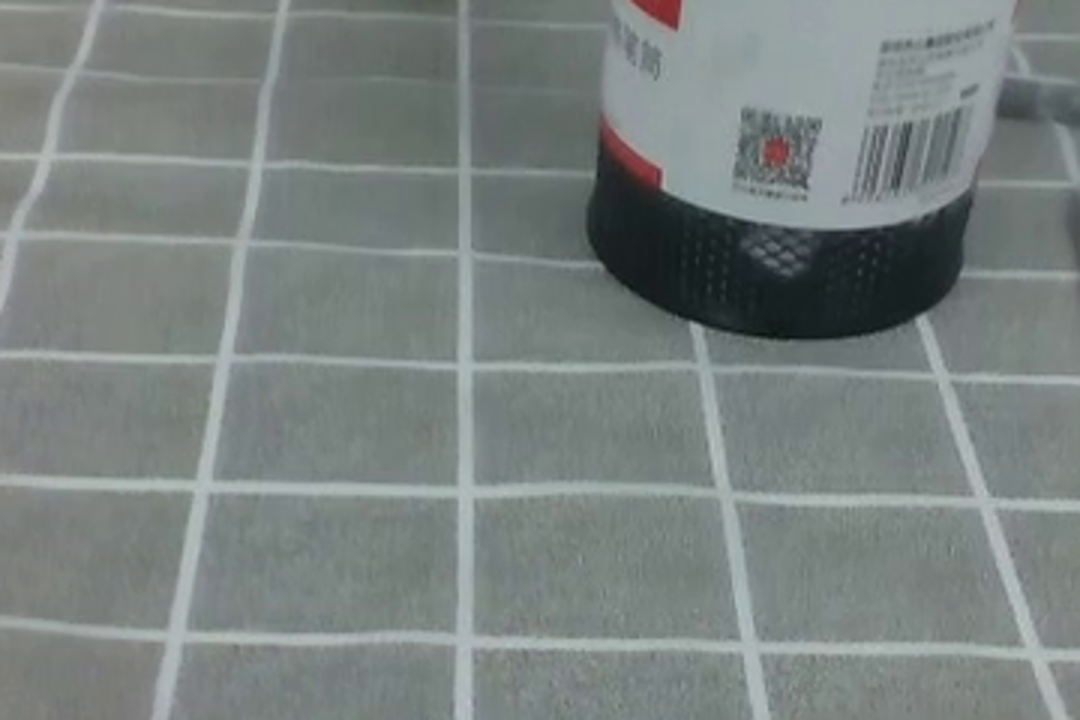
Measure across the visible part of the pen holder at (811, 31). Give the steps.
Real size ≈ 7.6 cm
Opposite edges: (609, 29), (1005, 48)
Size in the image = √((1005 − 609)² + (48 − 29)²) = 396 px
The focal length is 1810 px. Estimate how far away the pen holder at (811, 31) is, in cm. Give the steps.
Distance = focal length × real size ÷ size in the image = 1810 × 7.6 ÷ 396 = 34.7 cm
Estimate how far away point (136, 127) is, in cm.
43.6
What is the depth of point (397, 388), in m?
0.360
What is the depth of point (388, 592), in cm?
31.6
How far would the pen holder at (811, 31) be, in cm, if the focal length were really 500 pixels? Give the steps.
Distance = focal length × real size ÷ size in the image = 500 × 7.6 ÷ 396 = 9.6 cm
